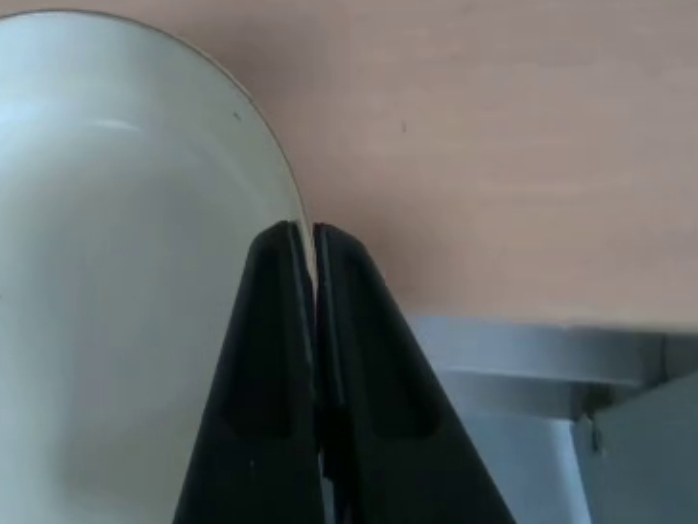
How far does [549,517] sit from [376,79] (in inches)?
31.74

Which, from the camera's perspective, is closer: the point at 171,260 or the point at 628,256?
the point at 171,260

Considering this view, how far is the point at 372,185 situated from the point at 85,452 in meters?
0.138

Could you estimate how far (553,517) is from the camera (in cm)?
89.2

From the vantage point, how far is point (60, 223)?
150 millimetres

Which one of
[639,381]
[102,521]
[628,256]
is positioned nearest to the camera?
[102,521]

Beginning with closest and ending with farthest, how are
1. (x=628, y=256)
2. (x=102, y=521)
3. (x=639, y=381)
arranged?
(x=102, y=521), (x=628, y=256), (x=639, y=381)

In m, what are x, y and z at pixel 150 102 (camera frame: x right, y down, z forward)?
(-0.048, -0.039, 0.147)

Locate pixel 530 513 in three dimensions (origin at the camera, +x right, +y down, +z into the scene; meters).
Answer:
(0.242, 0.342, 0.893)

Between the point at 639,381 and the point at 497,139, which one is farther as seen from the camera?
the point at 639,381

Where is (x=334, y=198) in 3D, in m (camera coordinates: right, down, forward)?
(-0.006, -0.023, 0.234)

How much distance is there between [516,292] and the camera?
213 mm

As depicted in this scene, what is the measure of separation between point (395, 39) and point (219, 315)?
16.5cm

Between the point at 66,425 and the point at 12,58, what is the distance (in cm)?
9.0

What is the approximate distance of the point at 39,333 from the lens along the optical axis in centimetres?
14.5

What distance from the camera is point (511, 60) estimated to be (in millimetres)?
249

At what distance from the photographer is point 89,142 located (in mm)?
151

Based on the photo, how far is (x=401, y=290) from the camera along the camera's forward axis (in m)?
0.217

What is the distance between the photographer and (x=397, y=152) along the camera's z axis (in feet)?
0.781

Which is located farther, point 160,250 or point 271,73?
point 271,73

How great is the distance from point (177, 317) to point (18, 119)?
68 millimetres

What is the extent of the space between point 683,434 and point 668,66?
322 millimetres

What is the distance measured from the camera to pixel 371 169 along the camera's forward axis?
0.236 m
